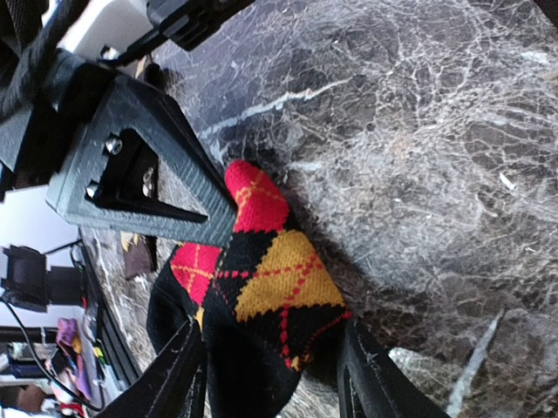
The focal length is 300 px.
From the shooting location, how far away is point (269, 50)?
0.473 feet

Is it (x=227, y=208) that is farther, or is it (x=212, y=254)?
(x=212, y=254)

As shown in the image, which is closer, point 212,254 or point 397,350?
point 397,350

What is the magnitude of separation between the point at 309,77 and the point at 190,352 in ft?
0.38

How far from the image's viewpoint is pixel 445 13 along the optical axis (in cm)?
7.7

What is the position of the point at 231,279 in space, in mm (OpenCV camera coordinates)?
(-13, 24, 99)

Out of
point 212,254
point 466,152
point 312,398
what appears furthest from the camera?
point 212,254

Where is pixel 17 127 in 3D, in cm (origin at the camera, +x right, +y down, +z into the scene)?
(-8.9, -2.8, 7.6)

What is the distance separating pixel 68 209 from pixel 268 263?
88 millimetres

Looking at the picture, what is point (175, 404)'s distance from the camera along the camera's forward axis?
0.06 metres

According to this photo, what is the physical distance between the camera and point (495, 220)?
0.07 m

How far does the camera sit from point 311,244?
11.1 cm

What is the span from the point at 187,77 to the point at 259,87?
10.0cm

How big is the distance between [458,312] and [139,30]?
164mm

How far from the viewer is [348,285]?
0.10 metres

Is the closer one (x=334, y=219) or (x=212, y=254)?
(x=334, y=219)

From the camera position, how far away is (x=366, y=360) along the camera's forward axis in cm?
6.6

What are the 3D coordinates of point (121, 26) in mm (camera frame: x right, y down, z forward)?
(-67, -81, 105)

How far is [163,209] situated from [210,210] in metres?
0.03

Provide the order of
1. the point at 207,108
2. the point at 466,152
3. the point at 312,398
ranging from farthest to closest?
the point at 207,108 → the point at 312,398 → the point at 466,152

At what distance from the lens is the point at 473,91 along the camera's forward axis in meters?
0.07

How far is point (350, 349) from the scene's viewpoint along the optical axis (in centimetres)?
7.5

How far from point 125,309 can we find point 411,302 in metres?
0.27
